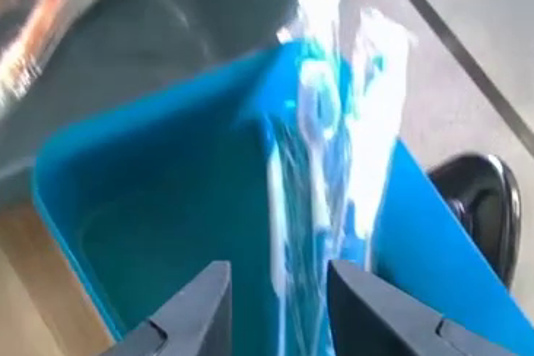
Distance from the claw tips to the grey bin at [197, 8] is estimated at 17.1 cm.
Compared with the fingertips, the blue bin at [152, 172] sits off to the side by 5.0 cm to the left.
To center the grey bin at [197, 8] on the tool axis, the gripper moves 3.3 cm to the left and 6.1 cm up.
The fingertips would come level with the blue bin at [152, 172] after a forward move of 10.3 cm.
